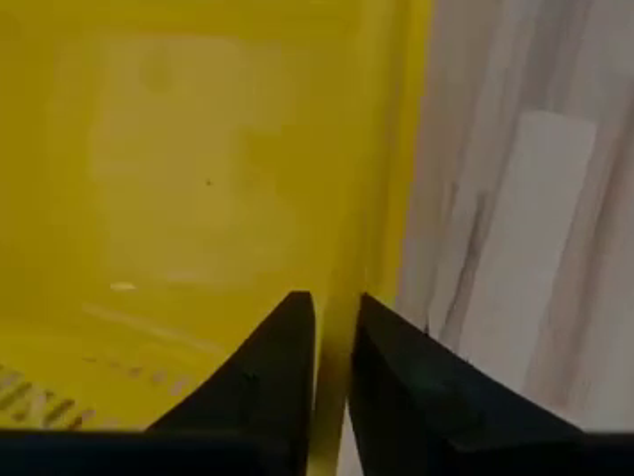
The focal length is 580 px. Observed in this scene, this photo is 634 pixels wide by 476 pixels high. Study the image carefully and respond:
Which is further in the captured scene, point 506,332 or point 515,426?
point 506,332

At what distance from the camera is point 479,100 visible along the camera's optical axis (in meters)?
0.328

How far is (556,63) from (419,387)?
296 mm

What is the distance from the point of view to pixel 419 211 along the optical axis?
349 mm

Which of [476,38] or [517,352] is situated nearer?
[476,38]

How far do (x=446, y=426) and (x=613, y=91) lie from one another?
31.1 centimetres

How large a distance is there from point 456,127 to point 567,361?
0.521 ft

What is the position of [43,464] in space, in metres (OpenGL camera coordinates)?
(-0.016, -0.014, -0.034)

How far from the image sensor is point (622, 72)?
0.316 metres

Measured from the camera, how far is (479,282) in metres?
0.356

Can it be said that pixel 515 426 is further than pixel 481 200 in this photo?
No

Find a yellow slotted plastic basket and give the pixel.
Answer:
(104, 164)

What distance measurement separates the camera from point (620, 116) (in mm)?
322

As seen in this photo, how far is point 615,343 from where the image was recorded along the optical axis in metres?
0.355

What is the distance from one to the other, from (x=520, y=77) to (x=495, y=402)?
0.956 feet

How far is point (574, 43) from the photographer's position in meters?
0.315

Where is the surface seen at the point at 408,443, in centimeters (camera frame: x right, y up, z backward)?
(1.1, -2.6, -7.4)

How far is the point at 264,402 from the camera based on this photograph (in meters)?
0.065
